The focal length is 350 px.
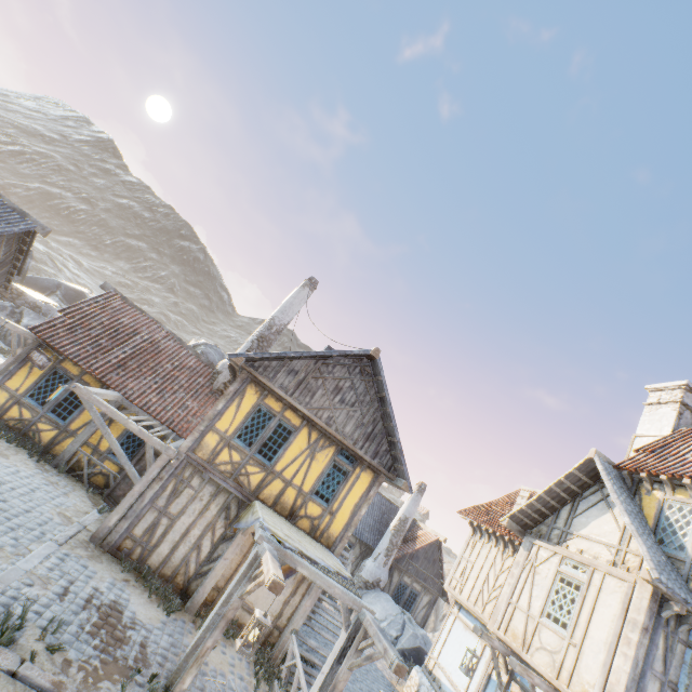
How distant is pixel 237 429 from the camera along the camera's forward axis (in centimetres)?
1056

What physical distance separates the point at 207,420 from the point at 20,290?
22789 millimetres

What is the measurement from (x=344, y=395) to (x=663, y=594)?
29.2 ft

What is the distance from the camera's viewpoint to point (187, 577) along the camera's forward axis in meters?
9.56

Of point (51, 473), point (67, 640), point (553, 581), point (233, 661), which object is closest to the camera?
point (67, 640)

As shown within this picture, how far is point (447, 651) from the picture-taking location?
44.3 feet

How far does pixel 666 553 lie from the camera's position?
27.8 ft

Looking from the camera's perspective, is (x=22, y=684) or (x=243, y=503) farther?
(x=243, y=503)

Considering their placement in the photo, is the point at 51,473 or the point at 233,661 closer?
the point at 233,661

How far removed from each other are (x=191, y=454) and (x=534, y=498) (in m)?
11.0

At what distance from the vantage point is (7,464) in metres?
9.73

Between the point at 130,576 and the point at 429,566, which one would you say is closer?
the point at 130,576

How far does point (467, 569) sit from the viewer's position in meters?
14.5

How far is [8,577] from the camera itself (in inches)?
253

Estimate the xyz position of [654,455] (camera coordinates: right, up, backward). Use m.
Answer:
(9.34, -3.32, -10.47)

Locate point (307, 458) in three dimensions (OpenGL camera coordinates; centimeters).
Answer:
(-123, -361, -1105)

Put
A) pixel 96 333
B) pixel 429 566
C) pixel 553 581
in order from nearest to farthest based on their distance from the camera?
pixel 553 581 → pixel 96 333 → pixel 429 566

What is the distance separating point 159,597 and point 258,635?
498 centimetres

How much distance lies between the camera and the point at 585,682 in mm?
7746

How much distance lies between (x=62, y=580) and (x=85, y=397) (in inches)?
173

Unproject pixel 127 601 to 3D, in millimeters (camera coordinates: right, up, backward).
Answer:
(-5035, -5881, -7957)

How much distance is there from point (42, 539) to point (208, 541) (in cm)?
376

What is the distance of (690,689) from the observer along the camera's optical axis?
7180 millimetres
